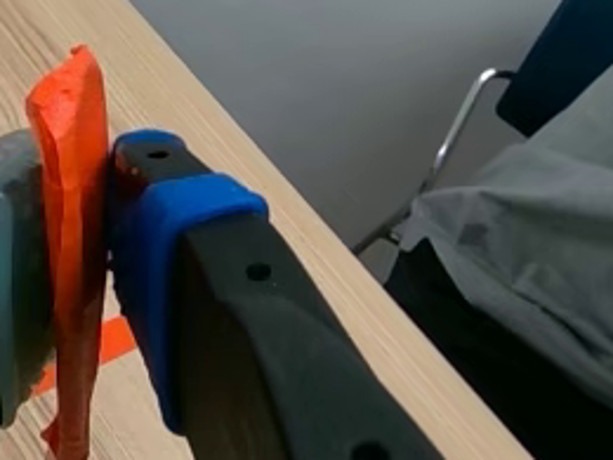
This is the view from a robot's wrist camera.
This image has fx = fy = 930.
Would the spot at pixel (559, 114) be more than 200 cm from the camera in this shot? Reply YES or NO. NO.
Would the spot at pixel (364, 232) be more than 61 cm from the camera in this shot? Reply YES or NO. YES.
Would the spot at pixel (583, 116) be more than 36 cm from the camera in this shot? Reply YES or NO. YES.
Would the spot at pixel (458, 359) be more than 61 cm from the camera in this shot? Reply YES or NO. YES.
